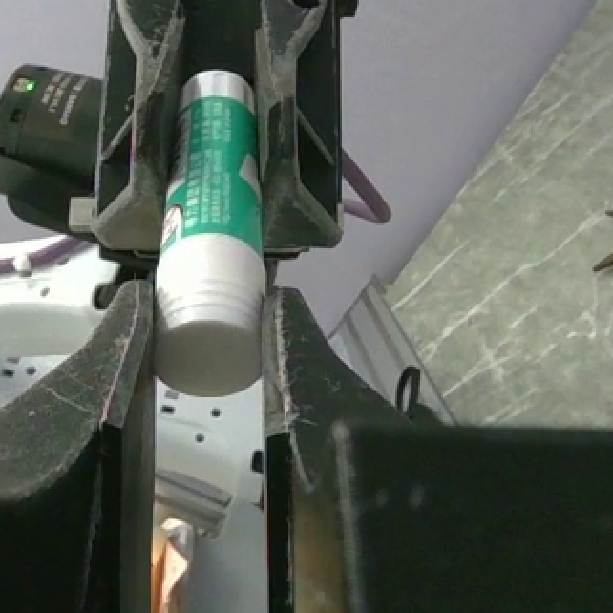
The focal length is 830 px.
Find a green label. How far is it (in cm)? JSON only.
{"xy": [214, 193], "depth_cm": 15.5}
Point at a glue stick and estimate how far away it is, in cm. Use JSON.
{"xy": [209, 268], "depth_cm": 13.8}
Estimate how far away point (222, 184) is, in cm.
15.7
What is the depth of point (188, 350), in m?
0.11
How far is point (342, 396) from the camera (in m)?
0.09
